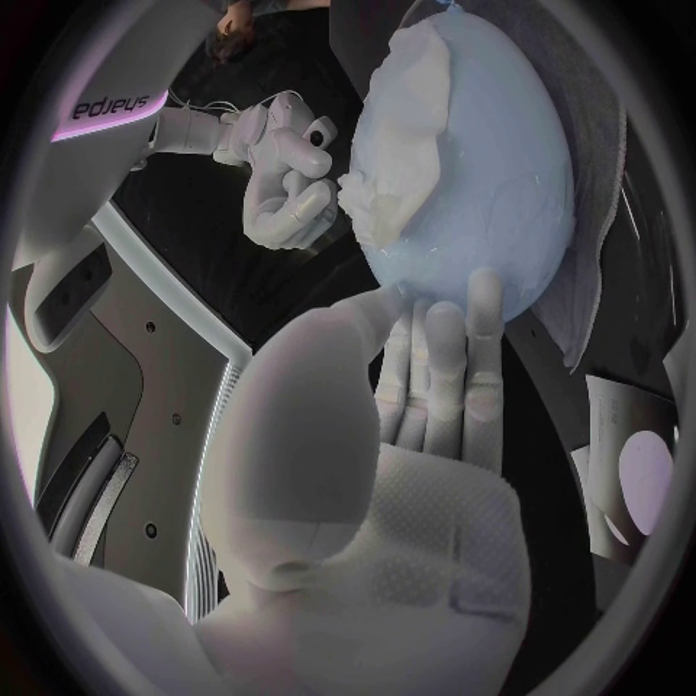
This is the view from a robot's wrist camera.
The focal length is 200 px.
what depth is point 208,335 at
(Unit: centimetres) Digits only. 120.2
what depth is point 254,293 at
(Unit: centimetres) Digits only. 122.3
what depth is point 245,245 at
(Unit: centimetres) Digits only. 101.6
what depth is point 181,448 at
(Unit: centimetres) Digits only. 85.6
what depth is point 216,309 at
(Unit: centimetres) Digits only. 128.3
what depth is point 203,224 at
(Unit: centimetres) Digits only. 89.4
